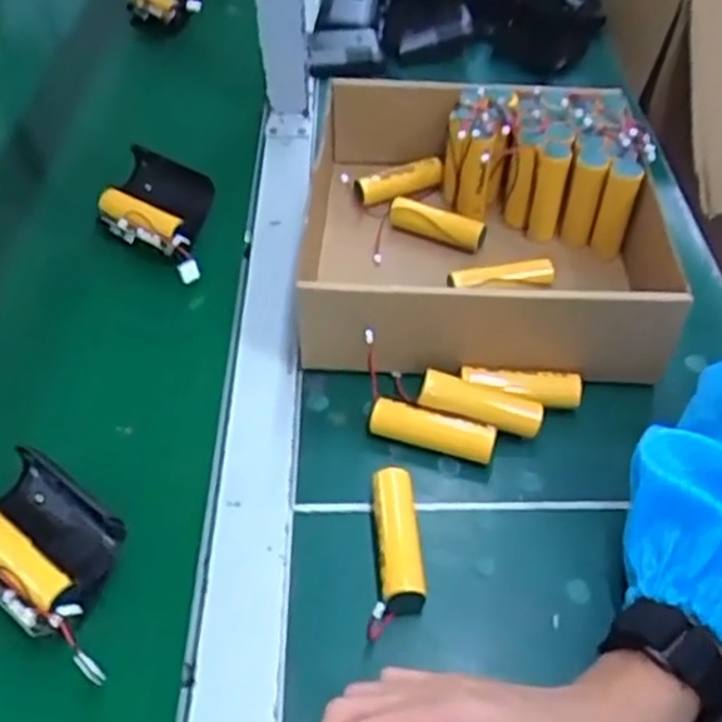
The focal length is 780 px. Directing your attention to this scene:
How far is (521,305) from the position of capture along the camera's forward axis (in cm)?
43.9

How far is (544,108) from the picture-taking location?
56.7 centimetres

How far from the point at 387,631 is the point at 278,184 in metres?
0.378

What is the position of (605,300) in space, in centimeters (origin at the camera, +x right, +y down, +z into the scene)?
(13.7, -3.4, 43.6)

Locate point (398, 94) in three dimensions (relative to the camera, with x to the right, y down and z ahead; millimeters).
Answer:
(29, -205, 596)

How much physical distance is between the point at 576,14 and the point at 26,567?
699 mm

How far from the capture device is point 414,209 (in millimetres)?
569

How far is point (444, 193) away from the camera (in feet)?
2.065

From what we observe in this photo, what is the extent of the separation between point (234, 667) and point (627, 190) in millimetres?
387

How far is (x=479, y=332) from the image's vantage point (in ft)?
1.497

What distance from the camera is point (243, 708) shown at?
359 millimetres

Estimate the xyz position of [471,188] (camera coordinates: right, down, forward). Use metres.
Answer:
(0.082, -0.129, 0.578)

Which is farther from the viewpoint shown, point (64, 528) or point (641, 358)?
point (641, 358)

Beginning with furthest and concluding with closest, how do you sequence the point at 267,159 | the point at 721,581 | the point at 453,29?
the point at 453,29, the point at 267,159, the point at 721,581

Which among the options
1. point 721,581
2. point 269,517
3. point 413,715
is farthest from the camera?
point 269,517

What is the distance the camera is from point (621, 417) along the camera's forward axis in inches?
18.78

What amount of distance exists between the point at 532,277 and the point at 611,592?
0.221 metres

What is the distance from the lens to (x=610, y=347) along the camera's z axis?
0.460m

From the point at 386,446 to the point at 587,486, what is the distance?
11.6 cm

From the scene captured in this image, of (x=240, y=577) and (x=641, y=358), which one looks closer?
(x=240, y=577)

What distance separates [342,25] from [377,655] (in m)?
0.638

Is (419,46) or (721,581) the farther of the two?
(419,46)

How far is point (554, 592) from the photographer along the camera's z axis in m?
0.400
